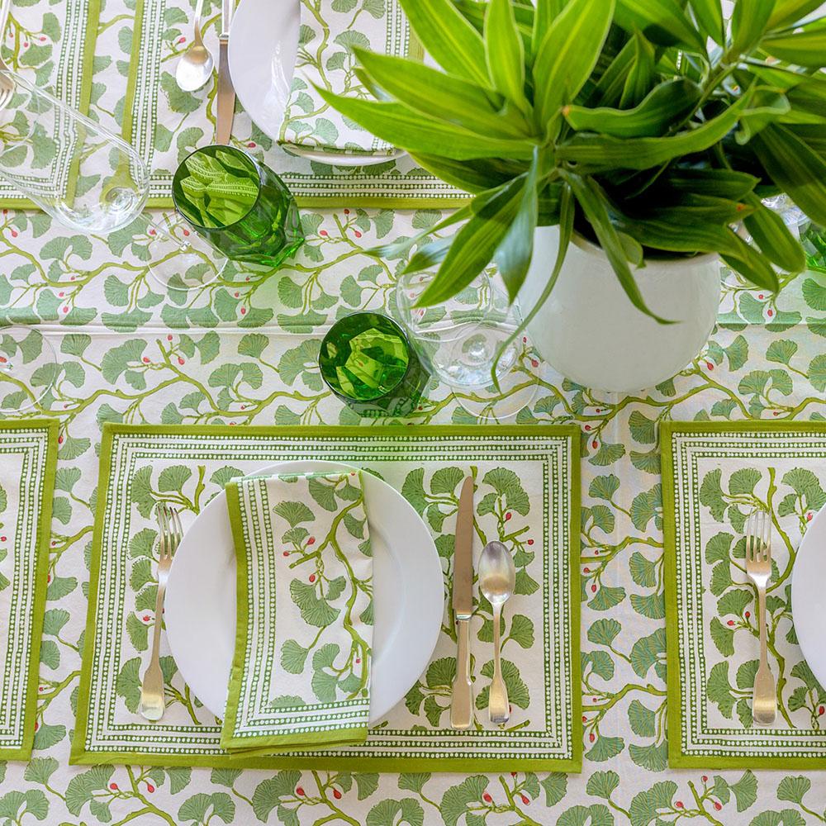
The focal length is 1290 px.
<question>What's your best estimate of how long the silver fork seen at (x=761, y=581) is? I need it in meters.</question>
<answer>Roughly 0.2 m</answer>
<question>I'd like to know the width of the white dinner plate seen at (x=392, y=594). I need it in meters.</question>
<answer>Roughly 0.3 m</answer>
<question>How long does the green ginkgo print placemat seen at (x=431, y=486) measure from end to end? I need it in meters.</question>
<answer>Roughly 0.5 m</answer>
<question>Does the folded cloth napkin seen at (x=300, y=612) measure less than 0.07 m from side to side?</question>
<answer>No</answer>
